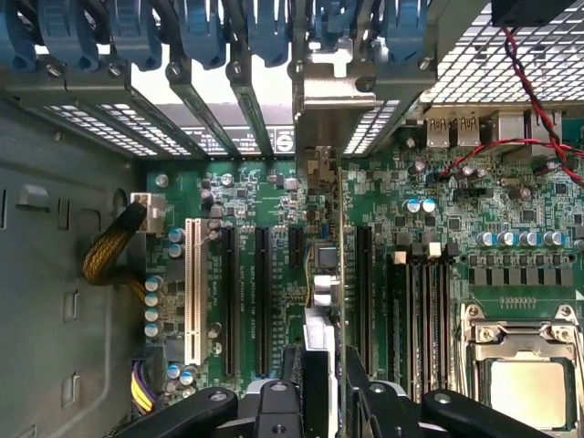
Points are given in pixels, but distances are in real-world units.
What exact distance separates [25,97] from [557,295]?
288mm

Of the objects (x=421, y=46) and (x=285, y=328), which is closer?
(x=421, y=46)

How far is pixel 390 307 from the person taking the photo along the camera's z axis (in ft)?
0.725

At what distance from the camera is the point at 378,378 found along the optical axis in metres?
0.218

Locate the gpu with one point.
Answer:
(326, 275)

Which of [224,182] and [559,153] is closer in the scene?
[559,153]

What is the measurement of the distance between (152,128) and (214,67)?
62 mm

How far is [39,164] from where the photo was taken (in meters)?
0.146

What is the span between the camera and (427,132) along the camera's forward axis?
21.0 centimetres

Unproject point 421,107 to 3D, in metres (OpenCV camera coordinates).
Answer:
(0.071, -0.063, 0.195)

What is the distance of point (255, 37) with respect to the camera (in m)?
0.106

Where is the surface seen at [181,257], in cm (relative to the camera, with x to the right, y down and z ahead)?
(-6.9, 2.2, 22.4)

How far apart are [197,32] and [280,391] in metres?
0.108

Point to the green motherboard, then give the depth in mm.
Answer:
[265, 229], 218 mm

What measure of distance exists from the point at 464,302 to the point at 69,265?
0.719 feet

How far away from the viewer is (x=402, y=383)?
216mm

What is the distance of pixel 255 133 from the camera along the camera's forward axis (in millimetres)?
178

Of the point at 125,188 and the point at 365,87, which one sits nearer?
the point at 365,87

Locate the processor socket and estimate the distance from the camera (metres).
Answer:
(530,384), 0.210 metres

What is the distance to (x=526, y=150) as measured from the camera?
0.200m
